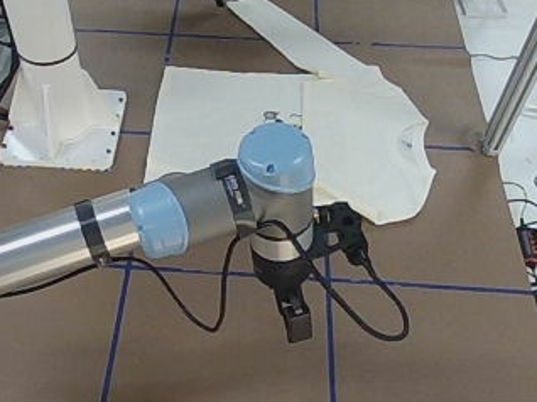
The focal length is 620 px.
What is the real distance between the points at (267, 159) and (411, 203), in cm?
83.2
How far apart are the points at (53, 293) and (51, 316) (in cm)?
5.8
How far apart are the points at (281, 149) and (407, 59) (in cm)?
121.9
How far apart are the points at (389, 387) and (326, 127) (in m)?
0.683
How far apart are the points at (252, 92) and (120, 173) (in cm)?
41.7
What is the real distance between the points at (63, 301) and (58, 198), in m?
0.277
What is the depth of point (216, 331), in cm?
116.1
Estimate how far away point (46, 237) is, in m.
0.729
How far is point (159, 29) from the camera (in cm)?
172.2
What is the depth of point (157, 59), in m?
1.642
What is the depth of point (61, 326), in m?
1.169
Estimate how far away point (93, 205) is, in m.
0.745
